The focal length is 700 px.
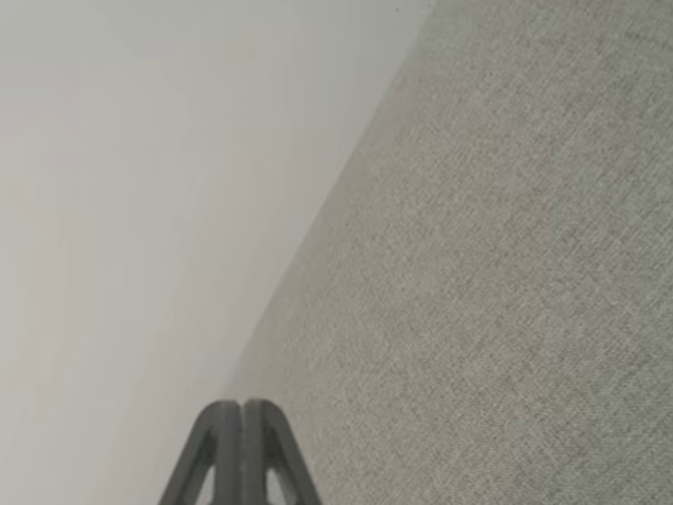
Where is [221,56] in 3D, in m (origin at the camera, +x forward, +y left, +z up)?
(0.554, 0.090, 0.153)

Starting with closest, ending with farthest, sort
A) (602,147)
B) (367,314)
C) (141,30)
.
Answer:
(602,147) < (367,314) < (141,30)

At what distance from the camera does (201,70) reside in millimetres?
553

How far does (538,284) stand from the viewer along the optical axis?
0.738 feet

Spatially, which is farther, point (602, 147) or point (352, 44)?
point (352, 44)

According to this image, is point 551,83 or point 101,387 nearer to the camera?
point 551,83

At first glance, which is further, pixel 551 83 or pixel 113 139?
pixel 113 139

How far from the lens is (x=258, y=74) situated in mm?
569

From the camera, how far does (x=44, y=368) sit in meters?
0.601

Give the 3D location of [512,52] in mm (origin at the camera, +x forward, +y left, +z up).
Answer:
(289, -67, 77)

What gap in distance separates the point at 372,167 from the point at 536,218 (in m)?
0.144

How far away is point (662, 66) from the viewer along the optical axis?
8.58 inches

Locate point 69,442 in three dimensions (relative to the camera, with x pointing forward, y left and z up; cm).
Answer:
(63.8, 25.5, -18.3)

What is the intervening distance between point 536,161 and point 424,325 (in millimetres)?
69

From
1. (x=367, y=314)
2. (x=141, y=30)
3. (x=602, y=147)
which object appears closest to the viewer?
(x=602, y=147)

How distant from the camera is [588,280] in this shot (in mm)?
209

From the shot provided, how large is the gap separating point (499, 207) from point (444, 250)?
2.9 cm

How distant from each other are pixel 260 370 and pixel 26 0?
316 millimetres

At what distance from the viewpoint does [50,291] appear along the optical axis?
1.895 feet

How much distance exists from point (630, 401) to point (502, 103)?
0.134 metres

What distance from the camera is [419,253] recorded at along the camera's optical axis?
28.8cm

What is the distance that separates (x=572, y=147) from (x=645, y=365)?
0.262 ft

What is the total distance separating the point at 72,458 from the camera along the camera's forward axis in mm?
645
